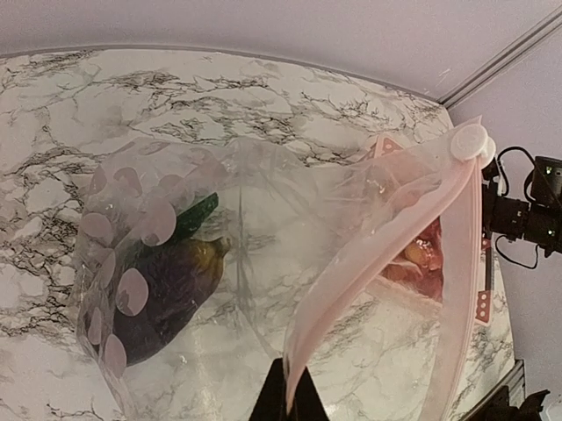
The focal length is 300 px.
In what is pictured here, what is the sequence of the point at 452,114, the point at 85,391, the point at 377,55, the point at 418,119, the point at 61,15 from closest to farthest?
the point at 85,391, the point at 61,15, the point at 377,55, the point at 418,119, the point at 452,114

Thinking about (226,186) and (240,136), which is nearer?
(226,186)

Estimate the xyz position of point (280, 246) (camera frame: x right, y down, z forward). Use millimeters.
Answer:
(-7, 37, 359)

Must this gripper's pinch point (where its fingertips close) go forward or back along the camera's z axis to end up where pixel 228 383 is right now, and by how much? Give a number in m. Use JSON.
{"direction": "forward", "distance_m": 0.196}

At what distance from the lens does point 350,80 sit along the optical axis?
0.54 metres

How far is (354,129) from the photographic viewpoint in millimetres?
495

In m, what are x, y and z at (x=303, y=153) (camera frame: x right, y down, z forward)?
(0.025, -0.093, 0.429)

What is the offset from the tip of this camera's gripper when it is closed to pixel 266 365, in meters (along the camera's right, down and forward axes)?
(-0.024, 0.117, 0.217)

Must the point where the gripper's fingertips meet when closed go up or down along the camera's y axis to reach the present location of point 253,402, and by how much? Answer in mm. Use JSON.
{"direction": "down", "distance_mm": 157}

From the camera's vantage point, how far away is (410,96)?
62.5 centimetres

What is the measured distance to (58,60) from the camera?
0.31 metres

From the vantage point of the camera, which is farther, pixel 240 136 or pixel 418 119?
pixel 418 119

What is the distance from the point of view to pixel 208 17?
1.250 feet

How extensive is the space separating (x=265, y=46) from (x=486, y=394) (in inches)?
31.97

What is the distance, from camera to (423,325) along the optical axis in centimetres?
42.4

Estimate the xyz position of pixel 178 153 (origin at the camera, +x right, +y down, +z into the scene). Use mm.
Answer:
(-134, -79, 348)

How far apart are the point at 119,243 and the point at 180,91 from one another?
23.2 centimetres

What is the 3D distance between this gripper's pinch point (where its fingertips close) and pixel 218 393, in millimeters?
246

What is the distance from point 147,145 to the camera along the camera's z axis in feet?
1.10

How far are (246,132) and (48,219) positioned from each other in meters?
0.28

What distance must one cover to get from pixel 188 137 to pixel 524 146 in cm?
72.0

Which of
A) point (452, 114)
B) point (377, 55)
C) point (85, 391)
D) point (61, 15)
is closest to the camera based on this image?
point (85, 391)

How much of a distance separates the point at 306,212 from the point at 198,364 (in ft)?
0.74

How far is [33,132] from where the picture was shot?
0.900 ft

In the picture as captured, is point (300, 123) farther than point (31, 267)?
Yes

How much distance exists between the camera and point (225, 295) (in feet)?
1.05

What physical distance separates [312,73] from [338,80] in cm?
5.8
